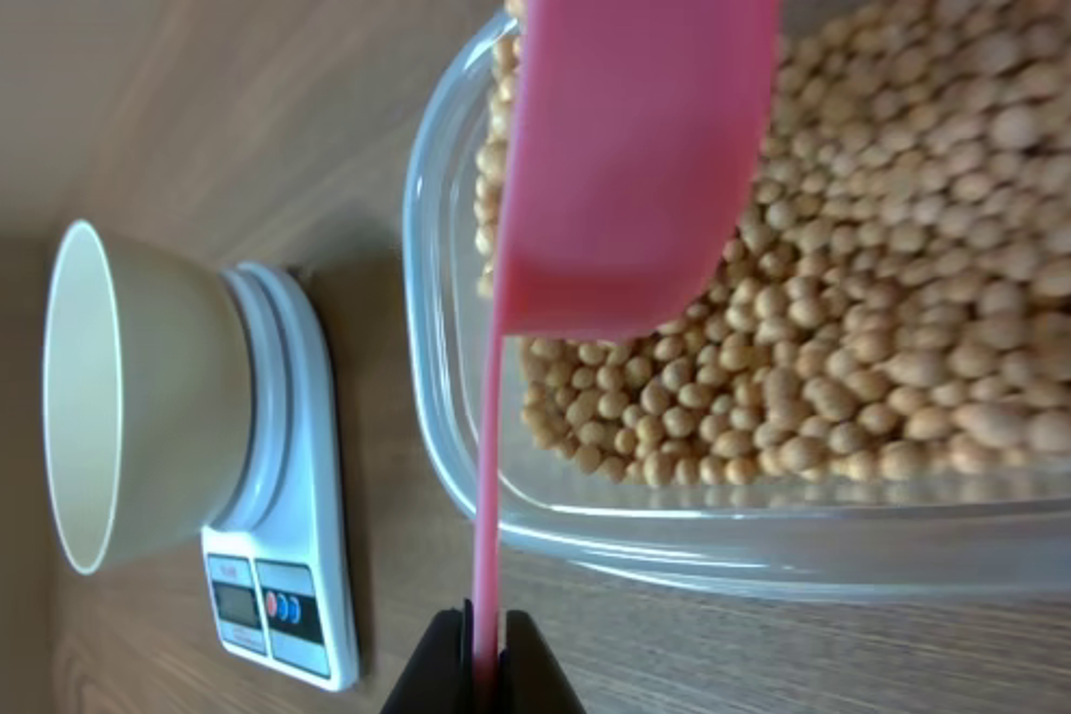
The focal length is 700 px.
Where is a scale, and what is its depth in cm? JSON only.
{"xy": [273, 539], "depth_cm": 35.4}
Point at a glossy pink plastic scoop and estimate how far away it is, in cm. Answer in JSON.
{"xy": [645, 83], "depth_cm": 9.2}
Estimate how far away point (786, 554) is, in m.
0.109
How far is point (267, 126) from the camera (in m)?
0.417
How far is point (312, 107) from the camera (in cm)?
37.3
